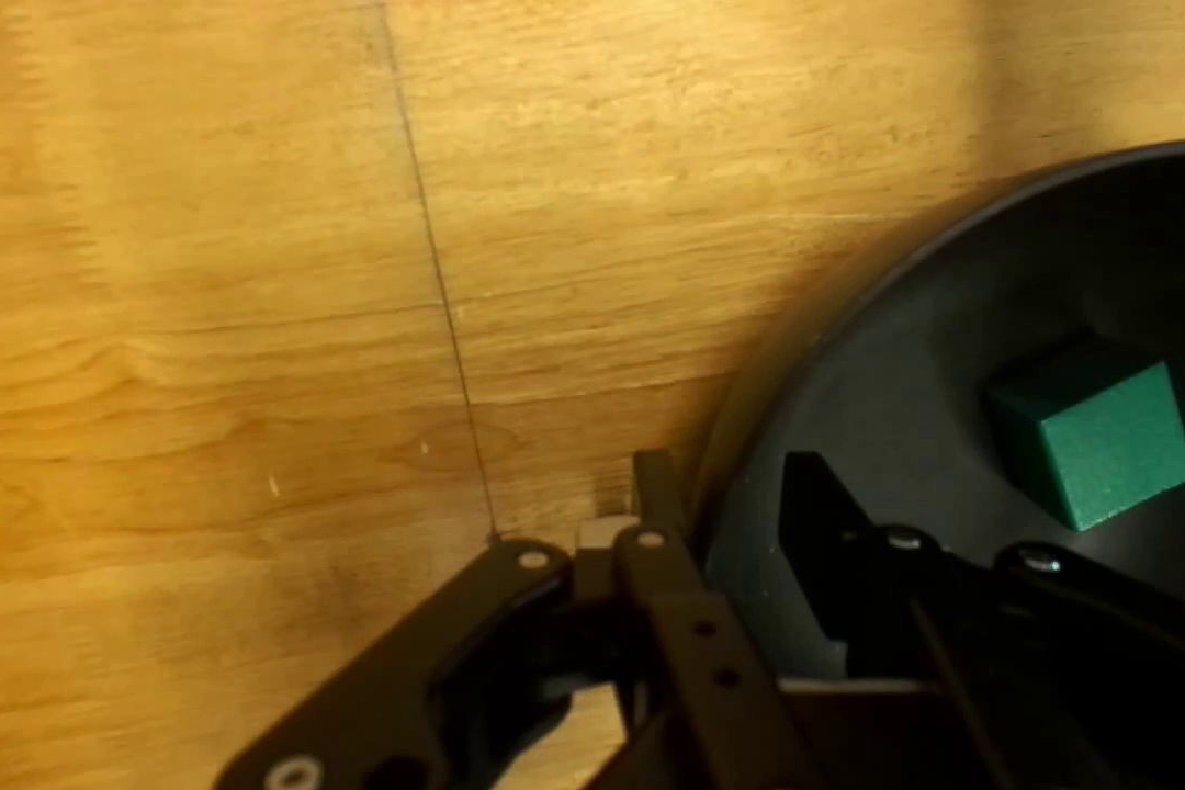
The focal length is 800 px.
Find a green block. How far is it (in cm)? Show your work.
Pixel: (1112, 451)
Edges: (1053, 344), (1126, 510)
Size in the image = sqrt((1126 - 1053)**2 + (510 - 344)**2) = 181 px
True size ~ 4.1 cm
Distance from the camera = focal length * true size / size in the image = 800 * 4.1 / 181 = 18.1 cm
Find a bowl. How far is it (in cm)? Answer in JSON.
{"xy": [881, 373], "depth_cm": 18.7}
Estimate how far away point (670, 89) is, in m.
0.179
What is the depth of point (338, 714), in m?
0.089
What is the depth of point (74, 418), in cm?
18.3
